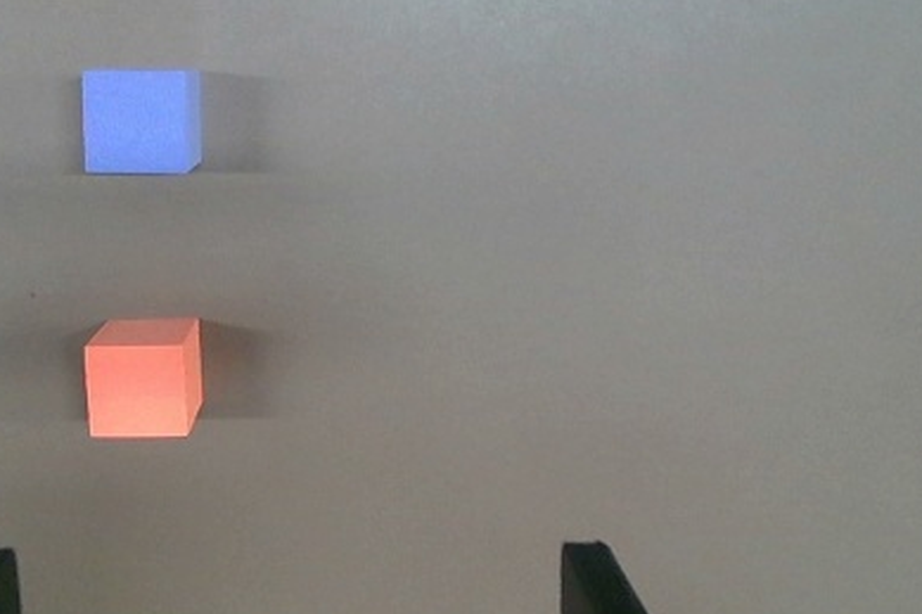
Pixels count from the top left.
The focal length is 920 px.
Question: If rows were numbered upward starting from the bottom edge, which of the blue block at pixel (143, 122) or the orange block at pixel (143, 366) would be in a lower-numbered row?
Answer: the orange block

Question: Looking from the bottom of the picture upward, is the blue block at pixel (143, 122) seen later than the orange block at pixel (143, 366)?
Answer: yes

